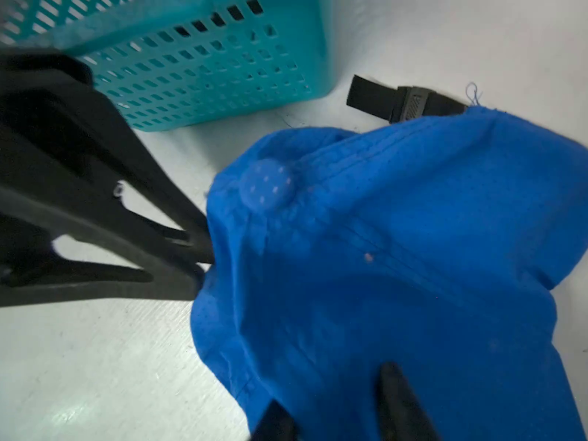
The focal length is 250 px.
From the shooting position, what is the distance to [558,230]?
143 millimetres

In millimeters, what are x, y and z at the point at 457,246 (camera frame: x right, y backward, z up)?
(98, -138, -15)

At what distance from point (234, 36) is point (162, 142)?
15.0 centimetres

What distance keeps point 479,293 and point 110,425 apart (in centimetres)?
28.7

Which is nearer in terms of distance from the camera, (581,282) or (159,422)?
(581,282)

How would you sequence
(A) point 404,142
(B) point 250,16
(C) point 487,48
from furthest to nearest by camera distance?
(C) point 487,48 → (B) point 250,16 → (A) point 404,142

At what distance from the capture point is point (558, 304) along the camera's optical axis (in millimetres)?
141

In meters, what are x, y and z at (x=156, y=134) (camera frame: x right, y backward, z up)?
(-0.132, -0.258, 0.078)

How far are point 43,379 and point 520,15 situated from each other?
1.599ft

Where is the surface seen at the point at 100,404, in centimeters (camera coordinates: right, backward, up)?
(-15.8, -21.6, -14.1)

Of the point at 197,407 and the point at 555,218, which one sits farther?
the point at 197,407

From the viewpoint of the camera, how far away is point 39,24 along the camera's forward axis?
20.8cm

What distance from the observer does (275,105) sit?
21.4 centimetres

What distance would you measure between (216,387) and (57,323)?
0.573 feet

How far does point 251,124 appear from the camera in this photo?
0.737 ft

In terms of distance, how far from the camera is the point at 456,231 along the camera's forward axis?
138 millimetres

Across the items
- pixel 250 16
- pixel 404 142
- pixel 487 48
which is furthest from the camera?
pixel 487 48

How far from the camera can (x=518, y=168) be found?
140mm

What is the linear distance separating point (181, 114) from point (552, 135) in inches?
10.88

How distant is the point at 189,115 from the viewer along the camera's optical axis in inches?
8.74

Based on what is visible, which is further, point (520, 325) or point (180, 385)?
point (180, 385)

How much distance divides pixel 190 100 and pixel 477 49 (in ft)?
0.731

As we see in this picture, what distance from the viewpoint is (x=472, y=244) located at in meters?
0.139
